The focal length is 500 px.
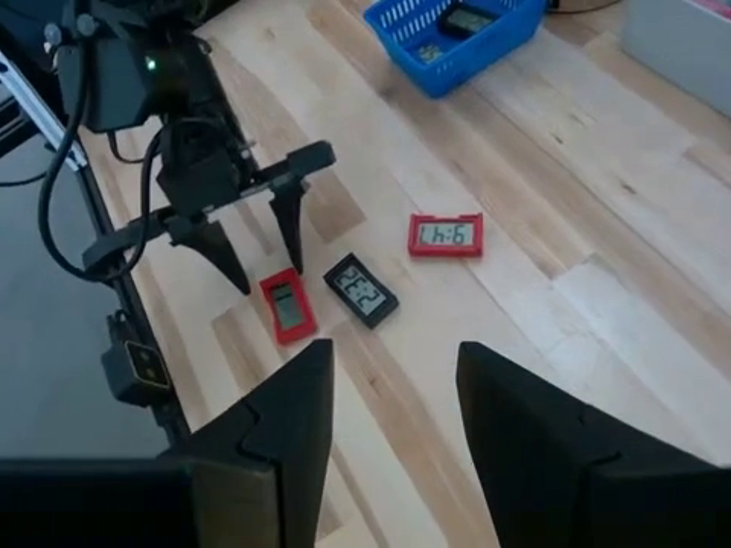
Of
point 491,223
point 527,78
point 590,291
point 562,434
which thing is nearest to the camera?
point 562,434

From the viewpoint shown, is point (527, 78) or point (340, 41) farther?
point (340, 41)

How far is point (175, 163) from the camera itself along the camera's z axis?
1.167ft

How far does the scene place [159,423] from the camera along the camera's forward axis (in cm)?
42.3

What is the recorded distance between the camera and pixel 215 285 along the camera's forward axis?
0.475m

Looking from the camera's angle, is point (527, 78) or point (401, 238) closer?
point (401, 238)

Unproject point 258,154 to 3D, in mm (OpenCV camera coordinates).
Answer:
(-117, -130, 534)

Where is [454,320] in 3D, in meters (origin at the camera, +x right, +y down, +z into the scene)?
(0.072, 0.038, 0.403)

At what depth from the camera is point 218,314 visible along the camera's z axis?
1.509ft

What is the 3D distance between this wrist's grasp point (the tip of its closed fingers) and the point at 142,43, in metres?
0.299

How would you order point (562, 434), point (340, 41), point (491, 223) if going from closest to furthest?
1. point (562, 434)
2. point (491, 223)
3. point (340, 41)

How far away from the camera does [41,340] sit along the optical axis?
158.4 centimetres

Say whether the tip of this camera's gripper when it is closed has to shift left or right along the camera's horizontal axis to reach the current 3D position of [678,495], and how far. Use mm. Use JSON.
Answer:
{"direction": "right", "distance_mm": 21}

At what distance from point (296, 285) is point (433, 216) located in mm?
135

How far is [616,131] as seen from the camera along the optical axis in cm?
43.9

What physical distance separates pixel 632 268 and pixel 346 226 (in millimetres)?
242

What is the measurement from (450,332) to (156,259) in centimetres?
31.2

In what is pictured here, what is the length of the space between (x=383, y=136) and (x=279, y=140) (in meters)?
0.116

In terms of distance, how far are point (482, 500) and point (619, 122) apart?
1.115 feet

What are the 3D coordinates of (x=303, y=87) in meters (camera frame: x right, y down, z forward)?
(-0.070, -0.212, 0.560)

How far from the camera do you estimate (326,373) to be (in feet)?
0.289

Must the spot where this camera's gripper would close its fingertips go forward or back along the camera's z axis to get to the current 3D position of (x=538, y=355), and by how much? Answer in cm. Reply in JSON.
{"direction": "forward", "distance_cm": 26.7}

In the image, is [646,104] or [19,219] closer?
[646,104]

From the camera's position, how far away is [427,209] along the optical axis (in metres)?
0.453

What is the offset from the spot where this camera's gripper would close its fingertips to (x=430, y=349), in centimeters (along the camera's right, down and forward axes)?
(4.4, 4.1, 28.9)

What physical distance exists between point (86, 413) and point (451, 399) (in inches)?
55.45

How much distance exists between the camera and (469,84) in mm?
502
